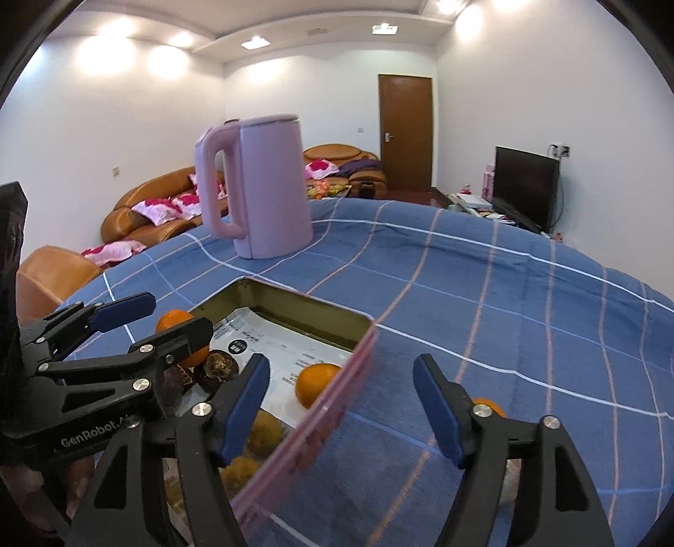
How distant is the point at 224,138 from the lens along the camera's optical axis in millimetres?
271

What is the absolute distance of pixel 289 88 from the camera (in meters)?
3.197

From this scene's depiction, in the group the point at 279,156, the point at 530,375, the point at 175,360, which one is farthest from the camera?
the point at 279,156

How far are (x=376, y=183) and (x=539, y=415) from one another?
3259 mm

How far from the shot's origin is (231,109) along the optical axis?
3372 millimetres

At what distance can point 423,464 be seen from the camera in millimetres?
130

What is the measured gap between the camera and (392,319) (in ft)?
0.825

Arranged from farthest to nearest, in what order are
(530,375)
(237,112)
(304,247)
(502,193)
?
(237,112), (502,193), (304,247), (530,375)

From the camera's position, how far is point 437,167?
12.288 ft

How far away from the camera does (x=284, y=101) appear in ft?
10.874

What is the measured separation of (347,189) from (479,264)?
220.7 cm

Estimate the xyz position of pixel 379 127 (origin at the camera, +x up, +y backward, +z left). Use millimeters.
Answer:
(2585, -3503, -628)

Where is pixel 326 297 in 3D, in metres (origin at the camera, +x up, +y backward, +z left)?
(-0.009, -0.288, 0.015)

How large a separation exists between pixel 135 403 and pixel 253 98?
15.629ft

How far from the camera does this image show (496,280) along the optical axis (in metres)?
0.279

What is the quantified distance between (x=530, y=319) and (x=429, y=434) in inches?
7.36

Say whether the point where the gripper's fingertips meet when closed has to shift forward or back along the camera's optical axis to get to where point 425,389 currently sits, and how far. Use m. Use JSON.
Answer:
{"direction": "back", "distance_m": 0.033}

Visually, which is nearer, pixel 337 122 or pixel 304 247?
pixel 304 247

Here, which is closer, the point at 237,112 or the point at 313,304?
the point at 313,304

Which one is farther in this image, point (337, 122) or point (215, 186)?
point (337, 122)

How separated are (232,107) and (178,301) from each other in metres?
4.687

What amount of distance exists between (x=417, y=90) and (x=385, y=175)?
1621mm

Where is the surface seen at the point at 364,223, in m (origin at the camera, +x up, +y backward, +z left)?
(0.105, -0.399, -0.039)

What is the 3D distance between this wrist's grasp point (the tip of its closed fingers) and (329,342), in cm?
10.0

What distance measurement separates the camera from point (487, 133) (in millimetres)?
1892

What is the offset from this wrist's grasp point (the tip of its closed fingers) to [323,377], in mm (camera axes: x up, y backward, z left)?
(-20, -29, 12)

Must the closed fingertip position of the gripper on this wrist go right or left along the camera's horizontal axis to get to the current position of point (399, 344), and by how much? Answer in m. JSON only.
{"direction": "right", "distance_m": 0.052}
